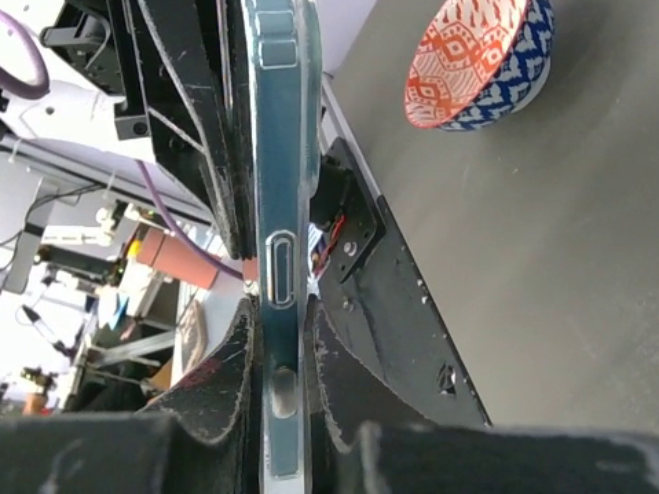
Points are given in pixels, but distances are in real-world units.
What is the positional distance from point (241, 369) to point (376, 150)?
1.550 ft

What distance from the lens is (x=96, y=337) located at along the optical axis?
2785mm

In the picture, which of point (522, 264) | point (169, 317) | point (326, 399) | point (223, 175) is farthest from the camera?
point (169, 317)

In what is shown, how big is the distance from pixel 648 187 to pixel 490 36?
180 millimetres

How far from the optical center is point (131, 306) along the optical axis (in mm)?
1432

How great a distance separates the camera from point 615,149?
287 mm

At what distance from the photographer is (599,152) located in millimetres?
296

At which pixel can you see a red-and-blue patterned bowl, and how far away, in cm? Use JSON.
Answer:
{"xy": [479, 43], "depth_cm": 39.6}

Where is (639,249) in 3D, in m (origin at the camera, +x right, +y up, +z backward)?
(0.144, -0.001, -0.257)

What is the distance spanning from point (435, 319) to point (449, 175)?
11.5 cm

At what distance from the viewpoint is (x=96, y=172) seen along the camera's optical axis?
80.0cm

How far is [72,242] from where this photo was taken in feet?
4.44

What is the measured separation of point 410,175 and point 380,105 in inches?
5.37

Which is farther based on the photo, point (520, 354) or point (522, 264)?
point (522, 264)

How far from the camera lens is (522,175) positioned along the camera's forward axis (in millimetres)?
345

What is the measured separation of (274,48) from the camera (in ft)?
0.27

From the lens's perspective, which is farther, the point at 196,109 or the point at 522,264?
the point at 522,264

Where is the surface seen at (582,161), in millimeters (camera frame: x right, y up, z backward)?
(141, 48, -304)
